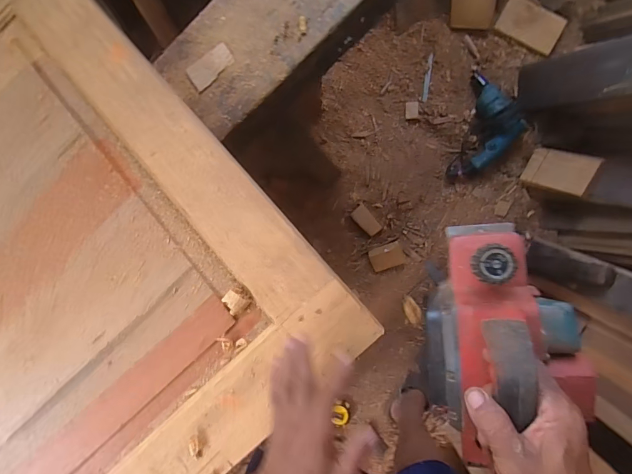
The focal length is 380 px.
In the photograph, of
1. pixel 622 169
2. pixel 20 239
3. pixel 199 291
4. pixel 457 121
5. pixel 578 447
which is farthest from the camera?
pixel 457 121

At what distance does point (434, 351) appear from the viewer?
0.402 meters

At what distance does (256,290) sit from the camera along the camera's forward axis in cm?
50.8

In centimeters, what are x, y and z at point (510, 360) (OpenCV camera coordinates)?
(15.9, 10.1, 30.3)

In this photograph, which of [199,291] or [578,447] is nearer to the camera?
[578,447]

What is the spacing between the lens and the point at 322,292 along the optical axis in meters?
0.490

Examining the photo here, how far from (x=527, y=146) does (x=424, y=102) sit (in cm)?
30.4

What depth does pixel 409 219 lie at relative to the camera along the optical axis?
3.608 ft

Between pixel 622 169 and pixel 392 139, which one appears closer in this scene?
pixel 622 169

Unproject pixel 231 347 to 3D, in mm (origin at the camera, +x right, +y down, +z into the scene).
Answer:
(-113, 149, 512)

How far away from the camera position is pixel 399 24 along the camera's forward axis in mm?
1030

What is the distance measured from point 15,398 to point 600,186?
120.8cm

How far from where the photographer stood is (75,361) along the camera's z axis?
55.3 centimetres

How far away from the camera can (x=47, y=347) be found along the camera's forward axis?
1.840 ft

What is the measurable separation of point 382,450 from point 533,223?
777 mm

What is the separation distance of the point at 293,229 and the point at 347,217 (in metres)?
0.639

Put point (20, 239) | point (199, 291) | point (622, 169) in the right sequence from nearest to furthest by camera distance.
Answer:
point (199, 291)
point (20, 239)
point (622, 169)

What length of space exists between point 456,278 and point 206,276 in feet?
1.075

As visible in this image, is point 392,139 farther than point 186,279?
Yes

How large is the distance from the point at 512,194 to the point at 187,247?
2.921ft

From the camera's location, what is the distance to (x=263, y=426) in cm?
49.6

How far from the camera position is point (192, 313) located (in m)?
0.524

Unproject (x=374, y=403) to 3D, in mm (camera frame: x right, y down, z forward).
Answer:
(175, 493, 1109)
